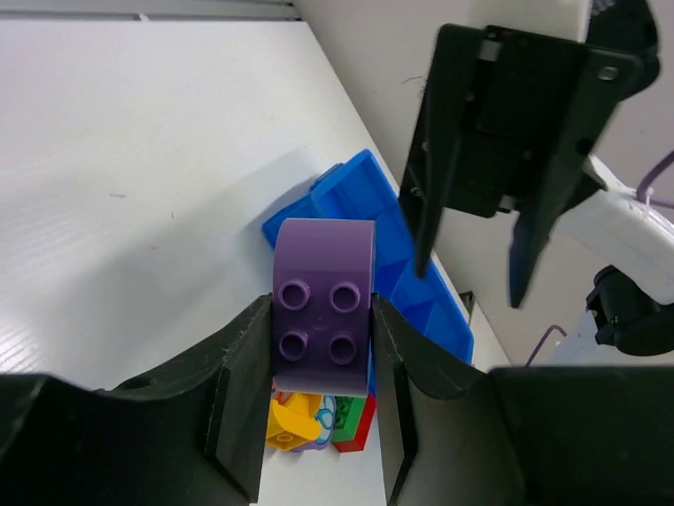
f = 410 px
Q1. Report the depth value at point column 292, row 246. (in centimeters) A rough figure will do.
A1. 13 centimeters

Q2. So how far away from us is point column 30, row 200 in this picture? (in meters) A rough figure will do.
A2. 0.29 meters

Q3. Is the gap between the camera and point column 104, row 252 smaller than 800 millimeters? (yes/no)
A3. yes

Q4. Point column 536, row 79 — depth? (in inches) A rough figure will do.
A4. 8 inches

